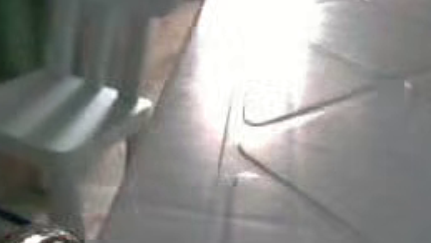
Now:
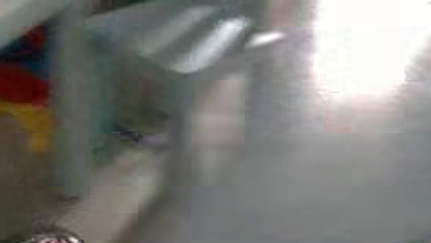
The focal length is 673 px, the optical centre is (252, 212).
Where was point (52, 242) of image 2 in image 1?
on the gripper
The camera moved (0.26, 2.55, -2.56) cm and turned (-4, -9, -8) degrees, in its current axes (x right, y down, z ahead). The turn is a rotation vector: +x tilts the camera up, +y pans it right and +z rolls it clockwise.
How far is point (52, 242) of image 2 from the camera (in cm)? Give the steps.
Match in image 1: it moves with the camera, so can't triangulate
Depth ≈ 9.4 cm
